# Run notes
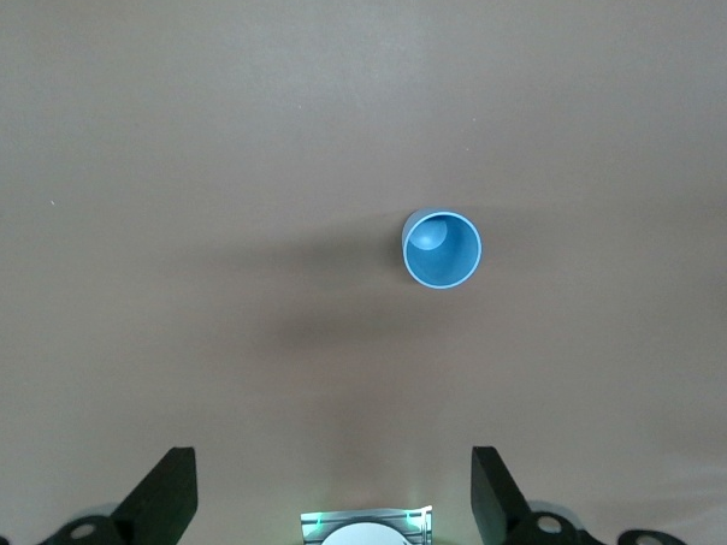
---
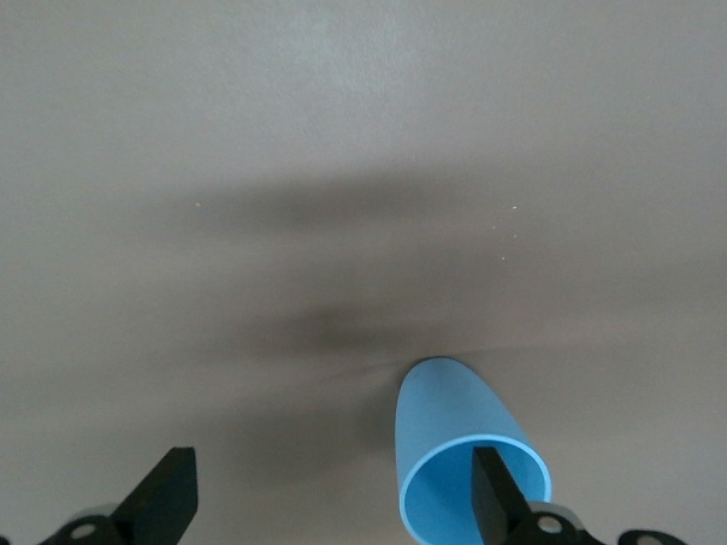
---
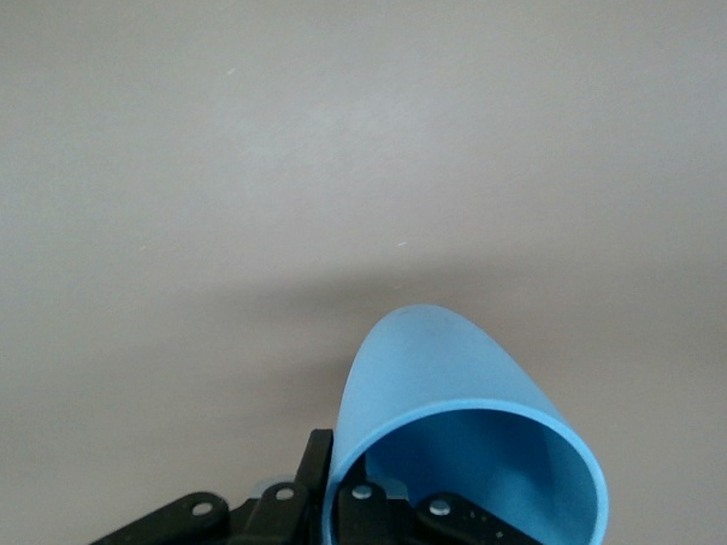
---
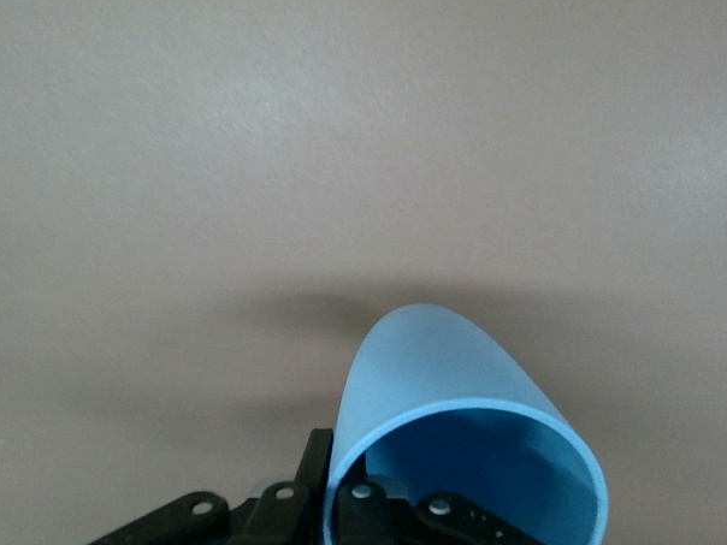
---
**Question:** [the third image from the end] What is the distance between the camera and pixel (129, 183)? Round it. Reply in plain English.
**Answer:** Estimated at 28 centimeters.

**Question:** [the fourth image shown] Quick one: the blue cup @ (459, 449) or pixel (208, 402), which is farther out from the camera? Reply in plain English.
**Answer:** Probably pixel (208, 402).

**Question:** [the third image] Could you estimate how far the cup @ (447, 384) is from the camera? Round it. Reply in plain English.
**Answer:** Its depth is about 13 centimeters.

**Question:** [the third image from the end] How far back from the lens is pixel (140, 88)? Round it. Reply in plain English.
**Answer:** Somewhere near 26 centimeters.

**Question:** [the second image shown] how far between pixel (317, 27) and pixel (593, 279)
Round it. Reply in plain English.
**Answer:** Roughly 24 centimeters in a straight line.

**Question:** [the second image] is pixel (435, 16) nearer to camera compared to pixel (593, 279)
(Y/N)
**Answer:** Y

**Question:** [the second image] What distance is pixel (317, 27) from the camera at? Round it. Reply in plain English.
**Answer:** 26 centimeters.

